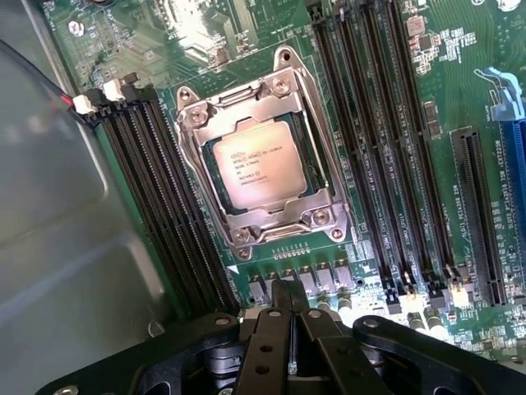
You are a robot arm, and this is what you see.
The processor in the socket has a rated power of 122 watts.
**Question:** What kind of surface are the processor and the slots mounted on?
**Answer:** A green circuit board

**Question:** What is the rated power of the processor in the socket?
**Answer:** 122 watts

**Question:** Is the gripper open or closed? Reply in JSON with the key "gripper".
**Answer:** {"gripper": "closed"}

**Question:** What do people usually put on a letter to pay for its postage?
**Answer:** A stamp

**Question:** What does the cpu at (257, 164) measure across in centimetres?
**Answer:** 4.3

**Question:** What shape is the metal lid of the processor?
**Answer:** Roughly square

